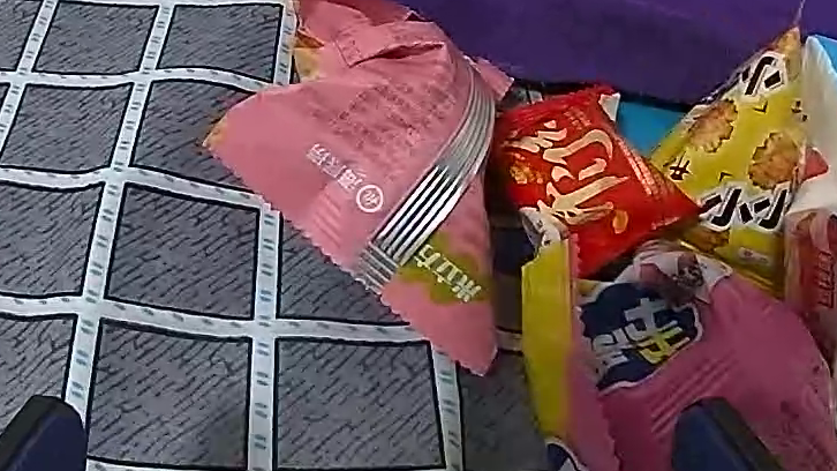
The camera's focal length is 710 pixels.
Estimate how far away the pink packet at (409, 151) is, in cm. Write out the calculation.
Physical size ~ 5.7 cm
Opposite edges: (333, 261), (473, 61)
Size in the image = sqrt((473 - 333)**2 + (261 - 61)**2) = 244 px
Distance = focal length * physical size / size in the image = 710 * 5.7 / 244 = 16.6 cm
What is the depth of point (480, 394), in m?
0.17
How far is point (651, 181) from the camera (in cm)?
17.8
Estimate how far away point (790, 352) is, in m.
0.12
